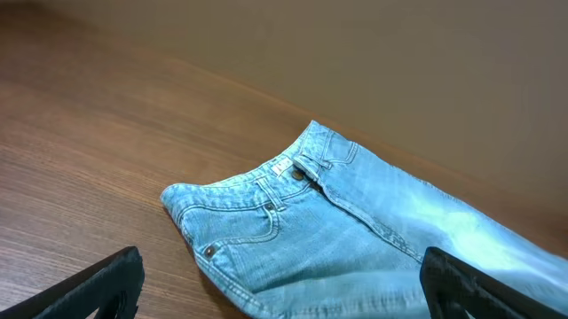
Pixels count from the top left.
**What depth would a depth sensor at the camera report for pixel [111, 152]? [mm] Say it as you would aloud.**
three hundred eighteen millimetres

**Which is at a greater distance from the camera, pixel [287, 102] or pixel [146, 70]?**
pixel [287, 102]

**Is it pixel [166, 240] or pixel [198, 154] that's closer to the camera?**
pixel [166, 240]

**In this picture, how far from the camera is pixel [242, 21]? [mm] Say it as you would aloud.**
five hundred thirty-four millimetres

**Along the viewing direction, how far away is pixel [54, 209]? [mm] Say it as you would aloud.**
two hundred forty-three millimetres

